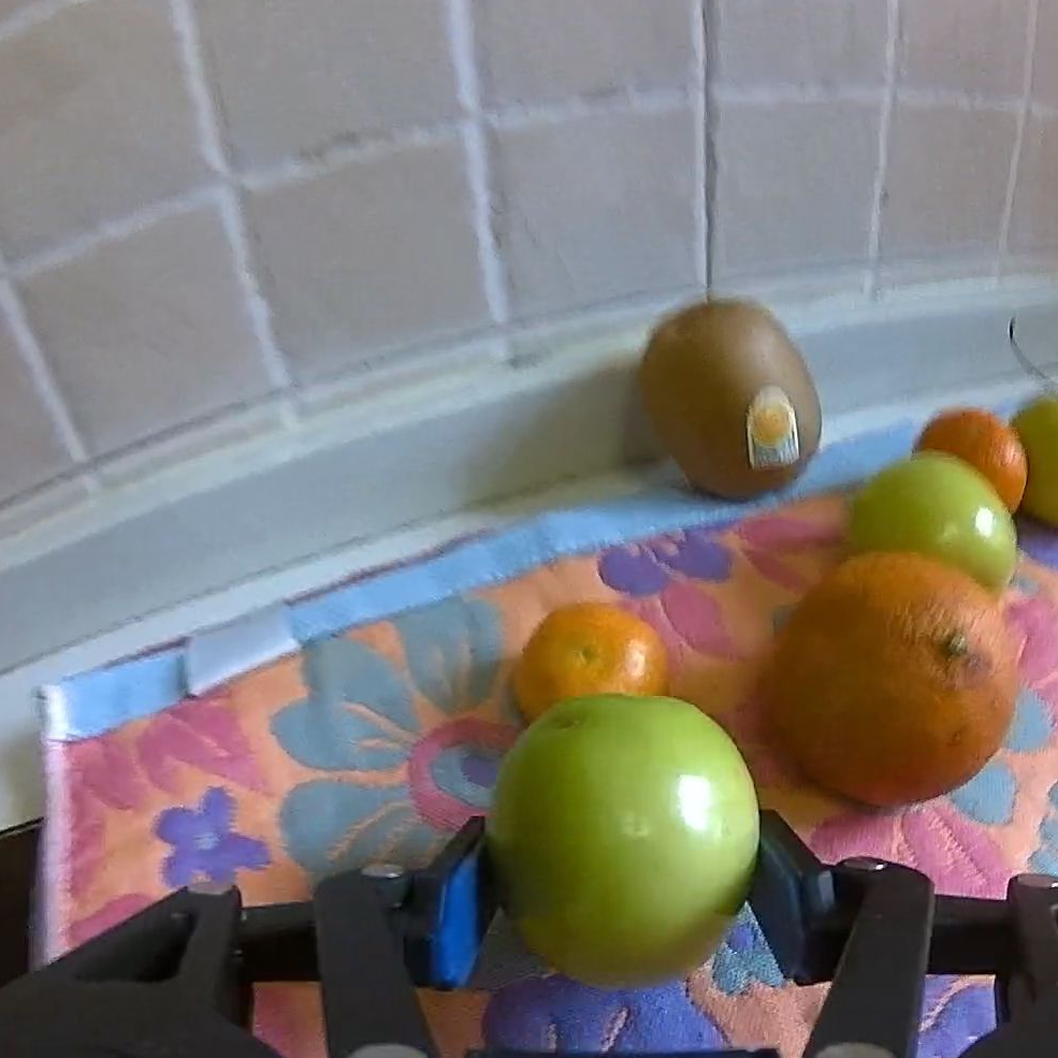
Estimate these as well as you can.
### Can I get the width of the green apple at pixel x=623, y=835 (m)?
0.04

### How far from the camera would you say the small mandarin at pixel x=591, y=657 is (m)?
0.19

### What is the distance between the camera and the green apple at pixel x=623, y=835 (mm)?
116

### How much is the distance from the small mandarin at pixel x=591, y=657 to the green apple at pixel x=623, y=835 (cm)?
7

